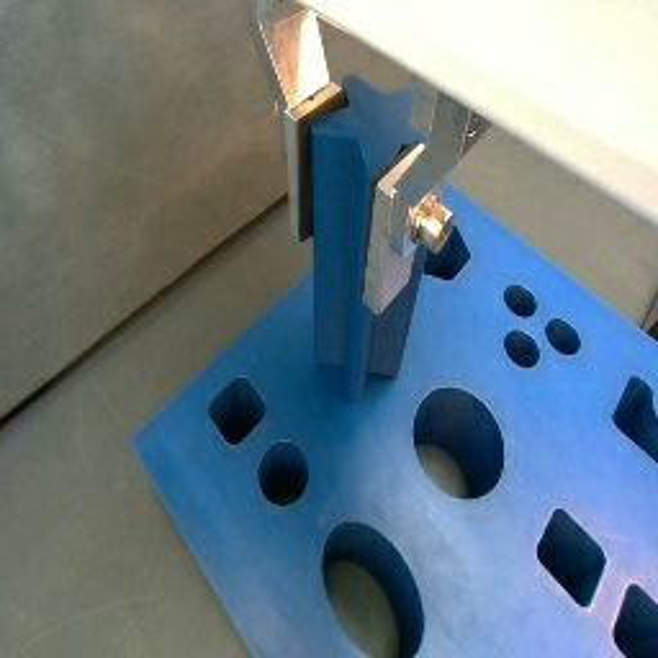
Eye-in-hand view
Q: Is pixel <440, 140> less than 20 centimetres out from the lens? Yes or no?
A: Yes.
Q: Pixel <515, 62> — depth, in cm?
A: 6.7 centimetres.
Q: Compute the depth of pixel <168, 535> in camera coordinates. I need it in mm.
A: 212 millimetres.
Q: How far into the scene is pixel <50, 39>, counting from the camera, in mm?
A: 238 millimetres.
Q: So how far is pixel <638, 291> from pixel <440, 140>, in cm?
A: 29.7 centimetres.
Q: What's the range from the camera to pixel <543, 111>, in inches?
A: 2.6 inches.
